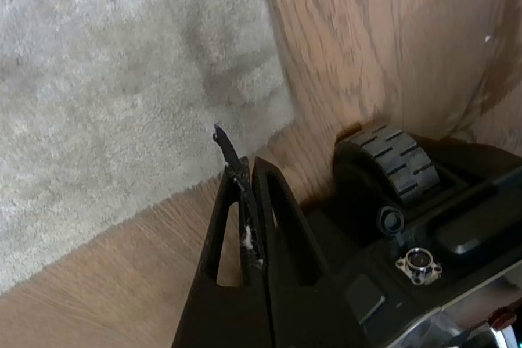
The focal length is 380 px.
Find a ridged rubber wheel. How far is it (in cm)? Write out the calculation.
Pixel: (382, 144)
Edges: (350, 135), (434, 185)
Size in the image = √((434 − 350)² + (185 − 135)²) = 98 px
Actual size ≈ 10.9 cm
Depth = focal length × actual size / size in the image = 380 × 10.9 / 98 = 42.3 cm
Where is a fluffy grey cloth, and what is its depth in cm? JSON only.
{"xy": [41, 90], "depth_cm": 31.7}
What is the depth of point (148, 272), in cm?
51.5
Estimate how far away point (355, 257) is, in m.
0.359
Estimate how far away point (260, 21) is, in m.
0.352
